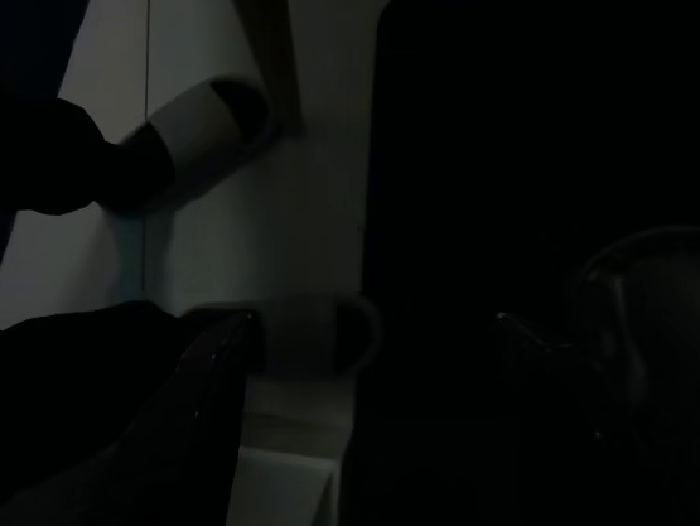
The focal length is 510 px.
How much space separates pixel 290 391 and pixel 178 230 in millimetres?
250

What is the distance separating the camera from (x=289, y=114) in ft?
1.923

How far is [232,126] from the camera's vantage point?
0.595 m

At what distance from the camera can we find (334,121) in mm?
611

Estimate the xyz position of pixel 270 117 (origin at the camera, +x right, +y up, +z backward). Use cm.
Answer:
(-9.5, 17.1, -60.1)

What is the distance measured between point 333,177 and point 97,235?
1.062 ft

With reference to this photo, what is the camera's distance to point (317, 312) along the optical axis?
62.2 cm

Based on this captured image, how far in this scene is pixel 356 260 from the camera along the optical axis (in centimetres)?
61.6

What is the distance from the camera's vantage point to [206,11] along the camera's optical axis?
622 mm

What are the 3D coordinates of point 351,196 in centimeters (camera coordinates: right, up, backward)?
(0.1, 8.0, -61.5)

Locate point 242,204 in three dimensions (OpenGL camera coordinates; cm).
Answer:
(-13.4, 7.2, -63.0)

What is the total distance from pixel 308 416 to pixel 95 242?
1.186ft

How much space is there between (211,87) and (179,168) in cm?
10.3

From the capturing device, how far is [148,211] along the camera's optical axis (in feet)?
2.098

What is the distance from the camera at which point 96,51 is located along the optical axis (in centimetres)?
64.4

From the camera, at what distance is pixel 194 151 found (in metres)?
0.599

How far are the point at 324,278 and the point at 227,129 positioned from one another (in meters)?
0.211

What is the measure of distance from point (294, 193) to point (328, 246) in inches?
3.04
